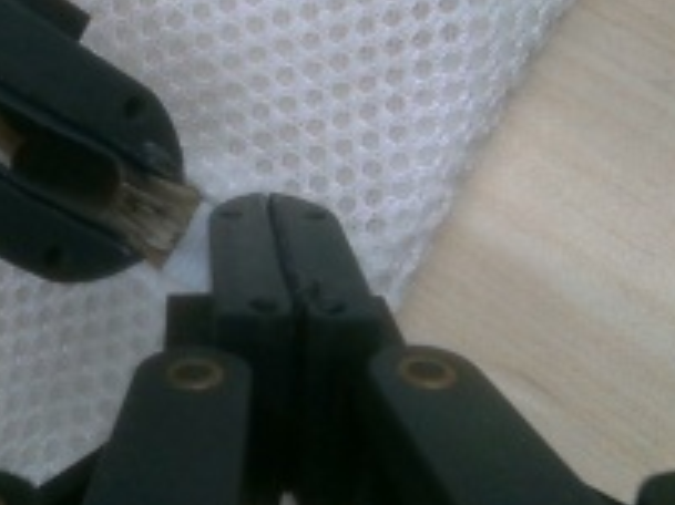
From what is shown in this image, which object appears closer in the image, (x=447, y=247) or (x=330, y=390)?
(x=330, y=390)

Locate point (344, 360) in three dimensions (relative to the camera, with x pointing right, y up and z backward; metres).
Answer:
(0.000, -0.010, -0.072)

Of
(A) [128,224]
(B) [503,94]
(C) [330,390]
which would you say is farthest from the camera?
(B) [503,94]

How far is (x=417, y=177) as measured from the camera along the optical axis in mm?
113

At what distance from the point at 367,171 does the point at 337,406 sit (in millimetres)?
49

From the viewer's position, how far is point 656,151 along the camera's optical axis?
11.8cm

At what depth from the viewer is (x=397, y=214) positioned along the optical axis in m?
0.11

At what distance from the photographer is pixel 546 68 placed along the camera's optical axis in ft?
0.39

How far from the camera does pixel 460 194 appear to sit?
11.8 cm

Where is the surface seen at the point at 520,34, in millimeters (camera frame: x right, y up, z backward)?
(27, 33, -115)

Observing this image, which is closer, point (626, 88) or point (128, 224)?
point (128, 224)

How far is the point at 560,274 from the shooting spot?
117 millimetres

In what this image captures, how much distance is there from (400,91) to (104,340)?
59 millimetres

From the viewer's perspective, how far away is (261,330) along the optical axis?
0.07m

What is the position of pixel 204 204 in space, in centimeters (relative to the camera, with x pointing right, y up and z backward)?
(-2.1, 0.7, -11.0)

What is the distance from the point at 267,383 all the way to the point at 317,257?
0.052 ft

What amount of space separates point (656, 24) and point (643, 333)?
4.7 centimetres

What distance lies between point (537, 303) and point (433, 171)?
2.5 cm

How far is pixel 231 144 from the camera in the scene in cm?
11.3

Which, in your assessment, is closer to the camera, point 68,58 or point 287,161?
point 68,58

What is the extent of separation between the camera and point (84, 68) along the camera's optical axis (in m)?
0.08

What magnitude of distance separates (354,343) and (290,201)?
0.03 m

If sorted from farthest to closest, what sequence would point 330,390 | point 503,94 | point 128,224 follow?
point 503,94, point 128,224, point 330,390
